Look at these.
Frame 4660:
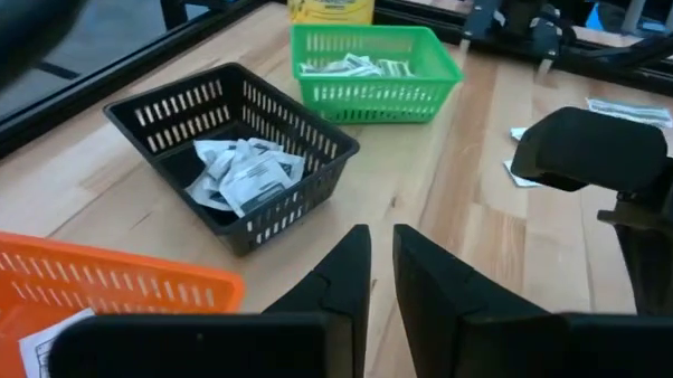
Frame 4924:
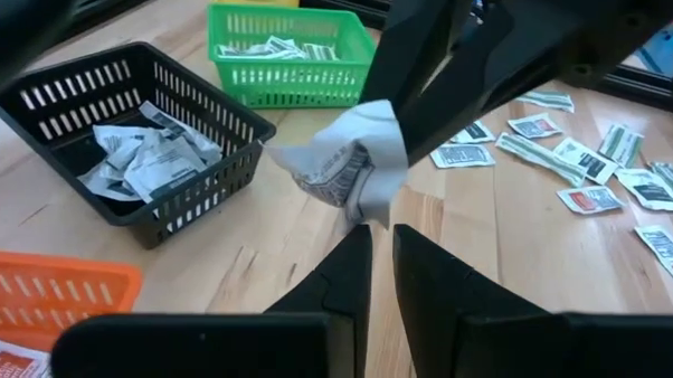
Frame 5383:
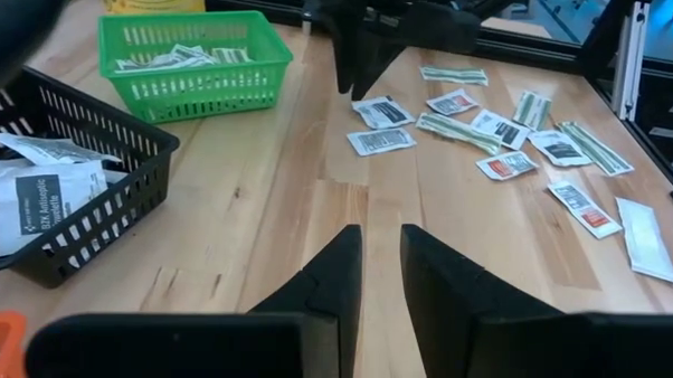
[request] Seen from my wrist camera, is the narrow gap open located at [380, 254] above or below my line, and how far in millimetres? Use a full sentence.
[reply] Looking through the wrist camera, the vertical separation between the gripper's forward line and the narrow gap open located at [380, 254] is 84 millimetres down.
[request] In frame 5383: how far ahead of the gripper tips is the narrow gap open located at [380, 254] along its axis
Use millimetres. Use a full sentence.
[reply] Along where the gripper points, the separation between its tips and the narrow gap open located at [380, 254] is 130 millimetres.
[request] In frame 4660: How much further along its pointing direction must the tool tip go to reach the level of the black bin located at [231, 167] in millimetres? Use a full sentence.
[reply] The axial distance from the jaws to the black bin located at [231, 167] is 153 millimetres.
